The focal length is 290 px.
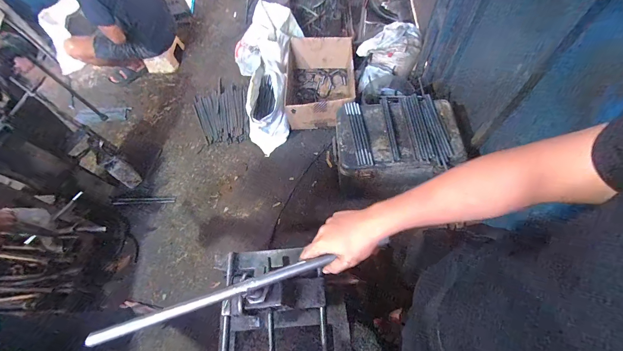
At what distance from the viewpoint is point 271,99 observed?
1557 millimetres

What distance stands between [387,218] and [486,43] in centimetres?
116.9

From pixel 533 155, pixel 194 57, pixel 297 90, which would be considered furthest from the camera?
pixel 194 57

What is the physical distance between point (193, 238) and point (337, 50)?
1366 millimetres

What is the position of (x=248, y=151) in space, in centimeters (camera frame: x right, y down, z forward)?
(-35.9, -13.5, 163.3)

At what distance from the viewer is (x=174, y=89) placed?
1929mm

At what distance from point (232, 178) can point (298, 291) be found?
1118 millimetres

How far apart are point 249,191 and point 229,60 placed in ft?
3.406

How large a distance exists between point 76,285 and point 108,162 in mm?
570

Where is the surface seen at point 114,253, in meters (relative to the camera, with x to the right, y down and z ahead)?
(-0.959, 0.381, 1.394)

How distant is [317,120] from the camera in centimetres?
157.3

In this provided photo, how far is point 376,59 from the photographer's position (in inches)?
64.11

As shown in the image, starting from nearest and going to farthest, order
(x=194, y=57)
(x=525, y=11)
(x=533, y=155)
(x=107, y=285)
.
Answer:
(x=533, y=155) → (x=525, y=11) → (x=107, y=285) → (x=194, y=57)

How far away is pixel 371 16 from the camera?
6.768 ft

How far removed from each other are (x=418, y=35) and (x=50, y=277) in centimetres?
219.5

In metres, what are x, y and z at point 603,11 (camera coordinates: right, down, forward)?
(0.658, -0.369, 0.645)

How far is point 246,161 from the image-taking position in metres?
1.618

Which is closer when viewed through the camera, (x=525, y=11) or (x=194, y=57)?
(x=525, y=11)

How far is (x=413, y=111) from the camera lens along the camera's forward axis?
123.4 cm

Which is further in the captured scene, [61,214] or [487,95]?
[487,95]

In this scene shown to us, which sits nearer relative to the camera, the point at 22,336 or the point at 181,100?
the point at 22,336

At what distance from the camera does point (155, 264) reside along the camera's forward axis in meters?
1.409

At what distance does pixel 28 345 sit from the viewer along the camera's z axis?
1.092 m
